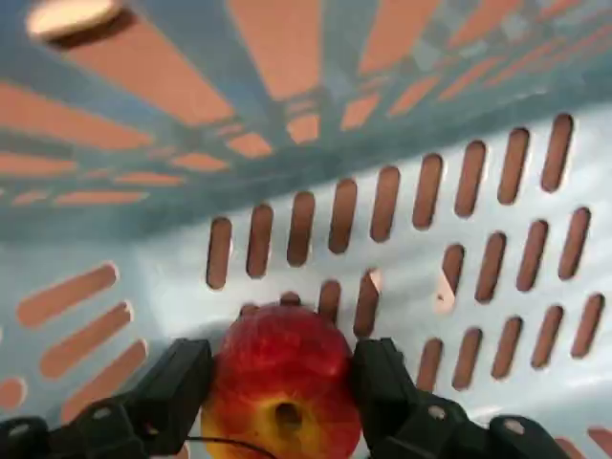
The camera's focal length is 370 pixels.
(1) So how far away from us is the spot at pixel 149,232 in this picture (m)? Return JSON.
Solution: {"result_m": 0.185}
(2) Let me know the depth of the spot at pixel 362,34. In m, please. Return JSON.
Solution: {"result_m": 0.172}
(3) In terms of distance to the camera, which is greater: the spot at pixel 78,321 or the spot at pixel 368,219? Return JSON.
Solution: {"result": "spot at pixel 368,219"}
(4) For this image, determine the depth of the spot at pixel 21,387. In m, please. Return JSON.
Solution: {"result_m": 0.112}
(5) depth of the spot at pixel 243,257
In m, please. Return JSON.
Solution: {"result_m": 0.188}
(6) The spot at pixel 339,222 — depth (m)? Return JSON.
Solution: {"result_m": 0.185}
